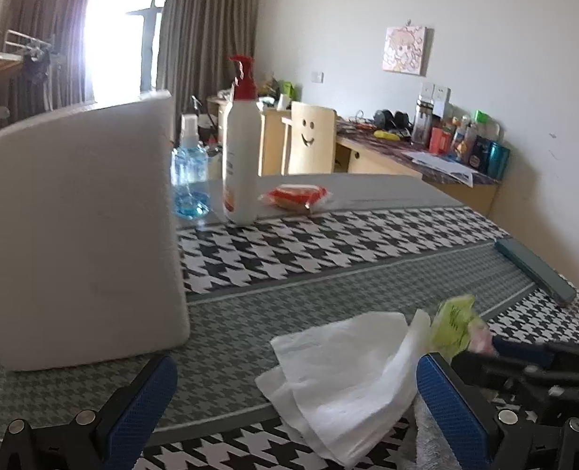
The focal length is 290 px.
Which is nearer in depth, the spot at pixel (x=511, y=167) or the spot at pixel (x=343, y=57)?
Closer: the spot at pixel (x=511, y=167)
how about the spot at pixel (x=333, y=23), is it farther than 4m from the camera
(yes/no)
no
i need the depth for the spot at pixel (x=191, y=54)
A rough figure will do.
2.9m, roughly.
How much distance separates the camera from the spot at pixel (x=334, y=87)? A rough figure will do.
It's roughly 1.9m from the lens.
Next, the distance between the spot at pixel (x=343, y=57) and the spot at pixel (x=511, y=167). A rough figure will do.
Best guess: 1.4m.
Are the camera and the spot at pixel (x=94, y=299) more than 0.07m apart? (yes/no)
yes
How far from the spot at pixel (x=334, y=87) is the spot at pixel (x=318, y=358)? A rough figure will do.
It's about 2.1m.
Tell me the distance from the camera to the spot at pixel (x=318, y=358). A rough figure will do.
Maybe 0.2m.
